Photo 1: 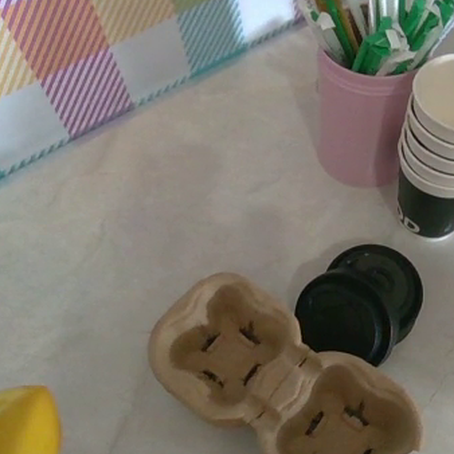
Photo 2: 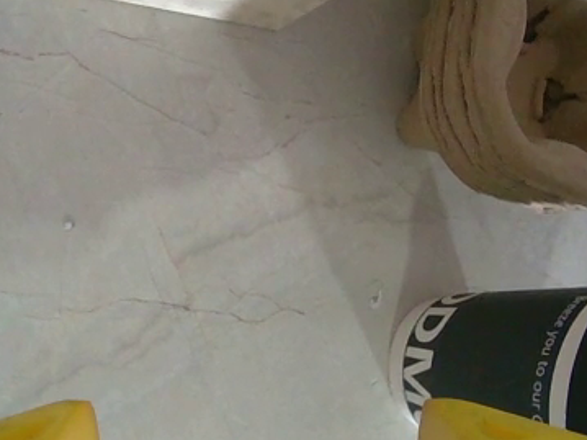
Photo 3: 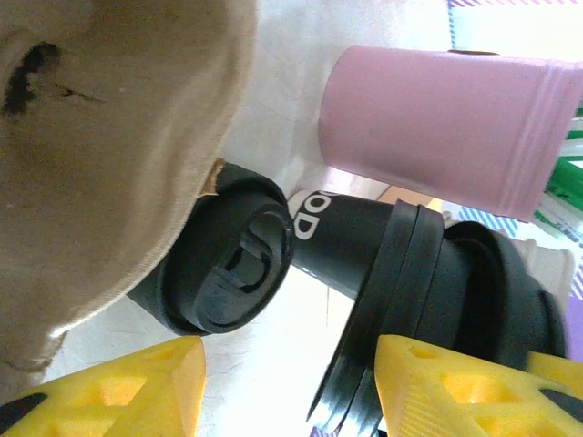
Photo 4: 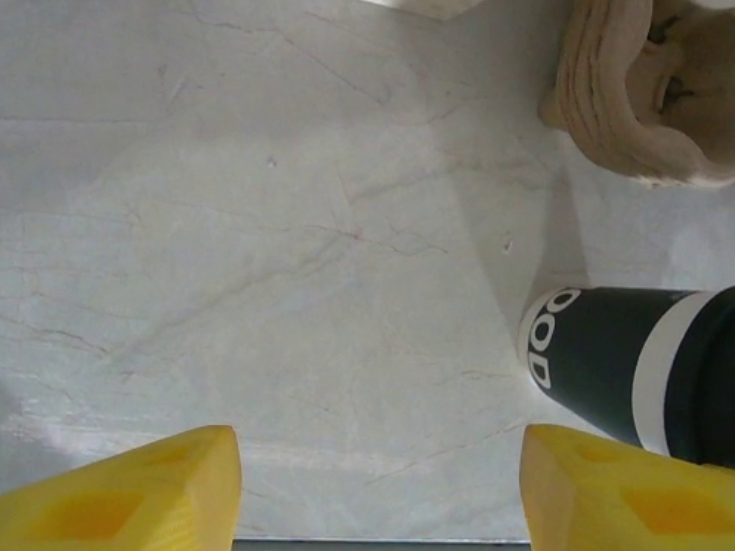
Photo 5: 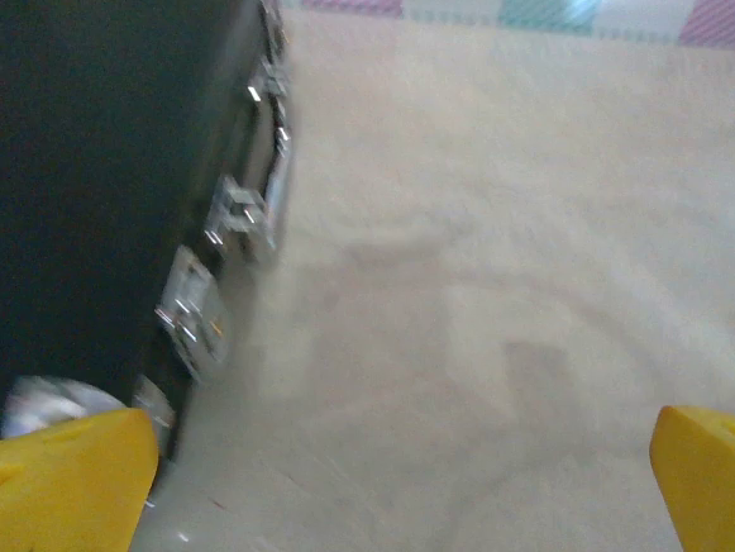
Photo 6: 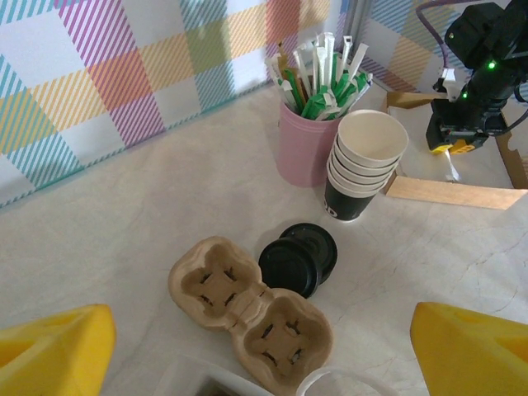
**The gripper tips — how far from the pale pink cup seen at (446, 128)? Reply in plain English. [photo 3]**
It measures 19.5 centimeters.

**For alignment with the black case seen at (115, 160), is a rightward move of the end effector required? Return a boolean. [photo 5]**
False

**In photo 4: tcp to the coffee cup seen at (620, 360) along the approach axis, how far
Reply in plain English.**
12.9 centimeters in the pointing direction.

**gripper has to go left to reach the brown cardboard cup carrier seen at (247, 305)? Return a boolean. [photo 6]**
True

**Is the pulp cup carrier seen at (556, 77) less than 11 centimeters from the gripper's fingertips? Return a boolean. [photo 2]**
False

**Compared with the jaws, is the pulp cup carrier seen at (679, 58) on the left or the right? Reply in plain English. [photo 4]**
From what I can see, right.

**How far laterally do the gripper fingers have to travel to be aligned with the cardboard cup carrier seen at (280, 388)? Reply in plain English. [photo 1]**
I'd say 1.3 centimeters to the left.

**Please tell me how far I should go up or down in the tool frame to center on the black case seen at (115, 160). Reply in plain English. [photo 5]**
Moving 2.9 centimeters up aligns it.

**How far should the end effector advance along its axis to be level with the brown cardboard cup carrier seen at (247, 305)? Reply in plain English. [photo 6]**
Around 22.9 centimeters forward.

